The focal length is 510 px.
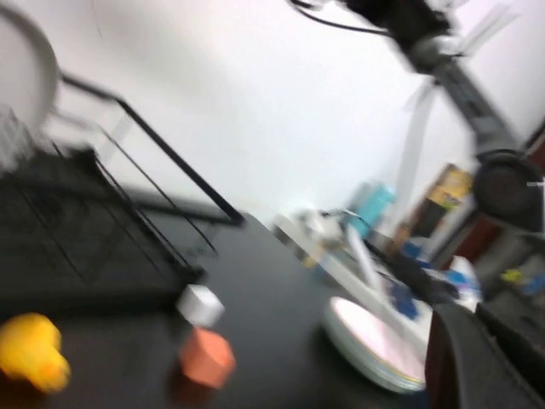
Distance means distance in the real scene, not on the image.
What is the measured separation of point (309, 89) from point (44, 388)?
932mm

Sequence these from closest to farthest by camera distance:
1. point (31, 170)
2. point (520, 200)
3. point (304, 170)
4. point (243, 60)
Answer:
1. point (520, 200)
2. point (31, 170)
3. point (243, 60)
4. point (304, 170)

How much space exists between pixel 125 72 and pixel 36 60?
0.838 ft

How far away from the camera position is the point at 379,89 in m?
1.428

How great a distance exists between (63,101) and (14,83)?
0.691 feet

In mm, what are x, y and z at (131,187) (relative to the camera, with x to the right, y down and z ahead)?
(-249, -44, 932)

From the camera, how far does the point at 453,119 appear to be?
6.615ft

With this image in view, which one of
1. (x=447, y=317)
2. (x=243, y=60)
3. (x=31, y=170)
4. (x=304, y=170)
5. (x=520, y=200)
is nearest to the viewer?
(x=447, y=317)

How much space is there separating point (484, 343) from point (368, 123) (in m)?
1.468

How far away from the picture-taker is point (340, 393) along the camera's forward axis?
732mm

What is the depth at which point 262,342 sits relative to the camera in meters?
0.716

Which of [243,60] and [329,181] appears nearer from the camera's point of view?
[243,60]

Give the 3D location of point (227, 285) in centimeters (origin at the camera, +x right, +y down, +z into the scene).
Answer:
(-6.6, 11.6, 80.8)

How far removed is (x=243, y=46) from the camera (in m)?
0.951

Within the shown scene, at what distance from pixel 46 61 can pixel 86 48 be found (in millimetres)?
188

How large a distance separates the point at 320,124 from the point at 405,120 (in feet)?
1.573

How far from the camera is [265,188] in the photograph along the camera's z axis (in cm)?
134.9

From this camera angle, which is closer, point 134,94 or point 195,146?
point 134,94

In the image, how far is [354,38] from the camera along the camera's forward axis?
3.906 feet

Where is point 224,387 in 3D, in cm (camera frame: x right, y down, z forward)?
(-5.0, 19.4, 57.0)

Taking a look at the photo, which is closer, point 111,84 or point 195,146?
point 111,84

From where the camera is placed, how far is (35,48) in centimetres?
54.3

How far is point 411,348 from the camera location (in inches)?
44.30
